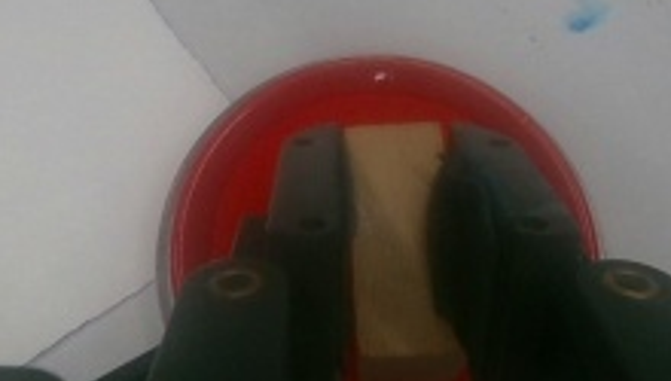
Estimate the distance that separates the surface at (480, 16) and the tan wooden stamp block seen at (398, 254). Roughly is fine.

8 centimetres.

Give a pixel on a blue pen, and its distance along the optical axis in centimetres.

This image doesn't seem to have a blue pen in it.

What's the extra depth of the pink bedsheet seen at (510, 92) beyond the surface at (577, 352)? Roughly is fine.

I can't spot any pink bedsheet.

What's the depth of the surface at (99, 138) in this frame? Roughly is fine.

14 centimetres.

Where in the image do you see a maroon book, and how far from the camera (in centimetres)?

No maroon book in view, so I can't say.

